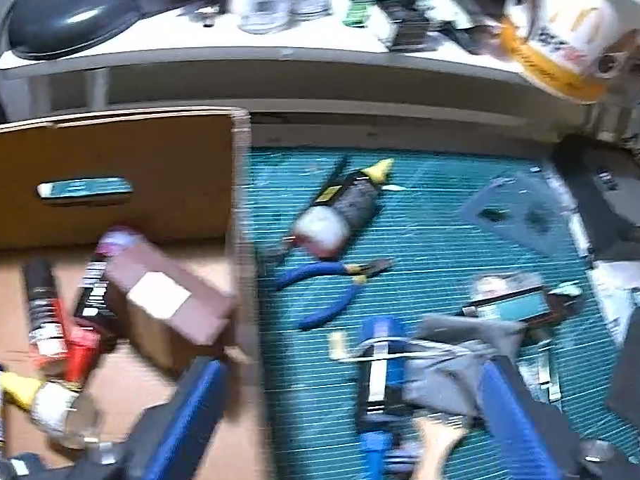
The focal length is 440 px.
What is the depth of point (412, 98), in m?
0.489
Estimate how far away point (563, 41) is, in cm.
32.4
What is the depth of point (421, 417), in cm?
32.1
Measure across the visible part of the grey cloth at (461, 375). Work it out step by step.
True span ≈ 7.9 cm
Endpoints: (456, 415), (470, 317)
Apparent span = √((470 - 456)² + (415 - 317)²) = 99 px
